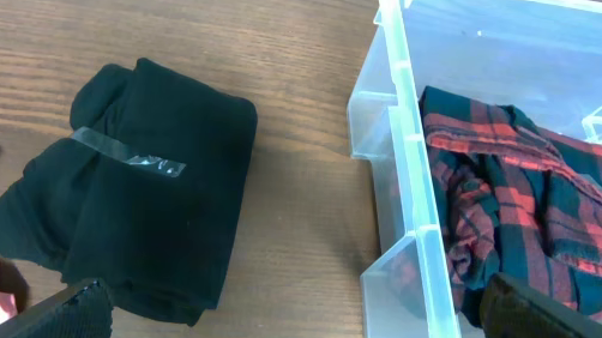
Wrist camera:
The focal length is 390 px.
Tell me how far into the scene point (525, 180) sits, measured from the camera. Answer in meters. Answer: ~0.279 m
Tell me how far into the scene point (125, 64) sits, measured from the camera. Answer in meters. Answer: ~0.346 m
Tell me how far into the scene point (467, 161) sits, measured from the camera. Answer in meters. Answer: ~0.292 m
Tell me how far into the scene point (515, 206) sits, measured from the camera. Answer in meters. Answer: ~0.266 m
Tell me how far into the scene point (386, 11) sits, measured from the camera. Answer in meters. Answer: ~0.254 m
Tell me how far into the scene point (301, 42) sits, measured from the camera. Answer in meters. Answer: ~0.402 m
